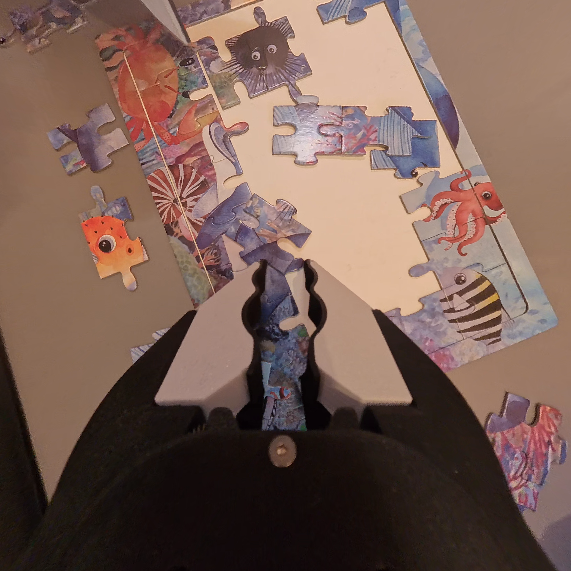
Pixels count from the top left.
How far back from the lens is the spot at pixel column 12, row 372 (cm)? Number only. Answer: 15.5
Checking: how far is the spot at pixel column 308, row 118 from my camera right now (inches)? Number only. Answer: 6.6
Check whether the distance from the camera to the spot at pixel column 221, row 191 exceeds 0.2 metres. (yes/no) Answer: no
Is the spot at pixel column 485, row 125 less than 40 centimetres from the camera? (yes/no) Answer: yes
